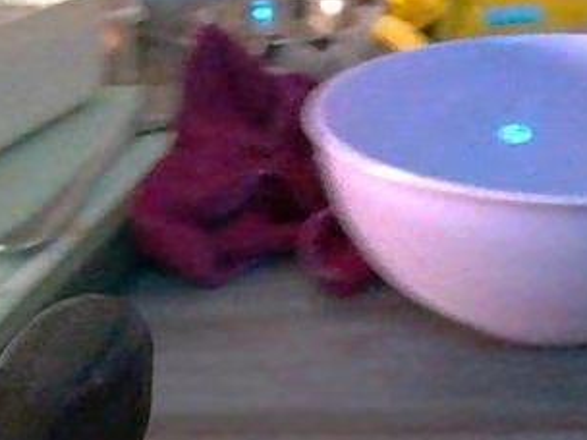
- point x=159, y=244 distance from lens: 26.5 cm
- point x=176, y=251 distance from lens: 26.3 cm
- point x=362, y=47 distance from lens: 42.8 cm
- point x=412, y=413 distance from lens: 19.8 cm
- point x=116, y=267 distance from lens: 26.7 cm
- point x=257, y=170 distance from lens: 27.7 cm
